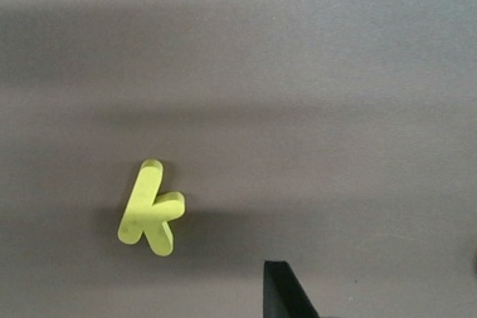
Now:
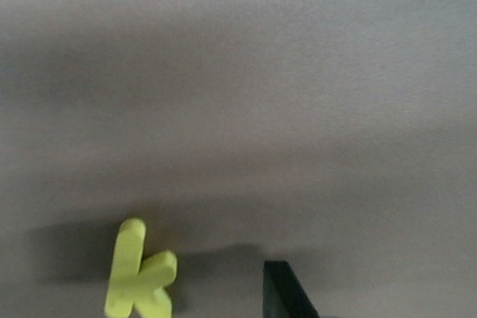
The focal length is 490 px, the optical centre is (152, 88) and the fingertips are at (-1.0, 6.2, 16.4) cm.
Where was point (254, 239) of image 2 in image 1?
[250, 191]
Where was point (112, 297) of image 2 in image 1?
[125, 223]
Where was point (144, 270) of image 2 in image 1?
[157, 204]
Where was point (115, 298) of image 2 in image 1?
[127, 225]
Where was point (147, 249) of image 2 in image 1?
[162, 187]
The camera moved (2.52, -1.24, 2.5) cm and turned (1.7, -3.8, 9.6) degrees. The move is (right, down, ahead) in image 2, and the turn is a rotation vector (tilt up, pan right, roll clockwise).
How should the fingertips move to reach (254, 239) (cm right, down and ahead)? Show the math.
Same point in image 1: (250, 191)
Lens distortion: small
With the camera's turn undone = (250, 191) rotated by (-1.7, 3.8, -9.6) degrees = (302, 187)
Shift in y = 187 - 239 = -52 px
Pixels from centre = 187 - 88 = 99 px
Depth = (focal length × move down - pixels from centre × move ahead) / shift = (490 × (-1.24) - 99 × 2.5) / (-52) = (-607.6 - 247.5) / (-52) = -855.1 / (-52) = 16.4 cm
Right of the camera = (x - centre x) × depth / focal length = (254 - 152) × 16.4 / 490 = 3.4 cm
Down from the camera = (y - centre y) × depth / focal length = (239 - 88) × 16.4 / 490 = 5.1 cm
From the fingertips = (right, down, depth) - fingertips = (3.4, 5.1, 16.4) - (-1.0, 6.2, 16.4) = (4.4, -1.1, 0.0) cm
Between the fingers? maybe
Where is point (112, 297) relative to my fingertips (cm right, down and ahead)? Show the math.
Same point in image 1: (125, 223)
Lens distortion: small
With the camera's turn undone = (125, 223) rotated by (-1.7, 3.8, -9.6) degrees = (182, 239)
Shift in x = 182 - 112 = 70 px
Pixels from centre = 182 - 152 = 30 px
Depth = (focal length × move right - pixels from centre × move ahead) / shift = (490 × 2.52 - 30 × 2.5) / 70 = (1234.8 - 75) / 70 = 1159.8 / 70 = 16.6 cm
Right of the camera = (x - centre x) × depth / focal length = (112 - 152) × 16.6 / 490 = -1.4 cm
Down from the camera = (y - centre y) × depth / focal length = (297 - 88) × 16.6 / 490 = 7.1 cm
From the fingertips = (right, down, depth) - fingertips = (-1.4, 7.1, 16.6) - (-1.0, 6.2, 16.4) = (-0.4, 0.9, 0.2) cm
Between the fingers? yes
